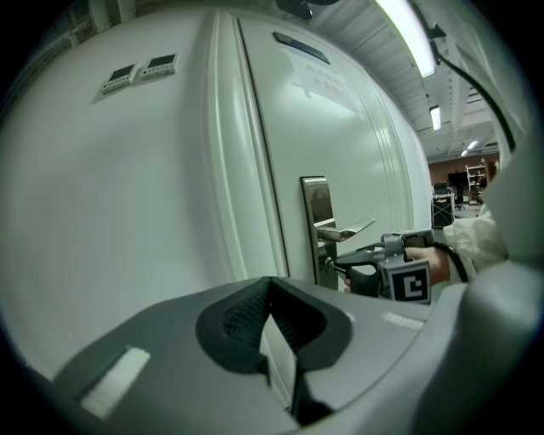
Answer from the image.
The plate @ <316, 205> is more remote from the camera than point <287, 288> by 16.7 centimeters.
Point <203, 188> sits 18.3 centimeters from the camera.
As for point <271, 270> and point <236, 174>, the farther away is point <271, 270>.
